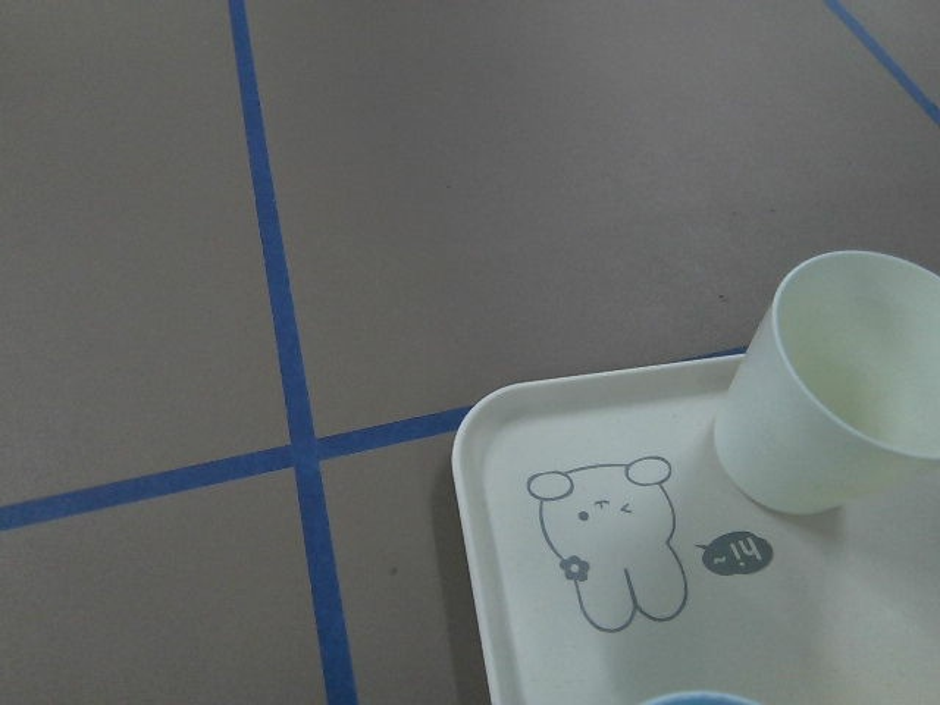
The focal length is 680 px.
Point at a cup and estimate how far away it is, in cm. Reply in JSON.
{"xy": [827, 419], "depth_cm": 19.9}
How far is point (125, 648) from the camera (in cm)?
23.3
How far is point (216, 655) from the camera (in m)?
0.234
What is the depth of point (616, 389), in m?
0.290
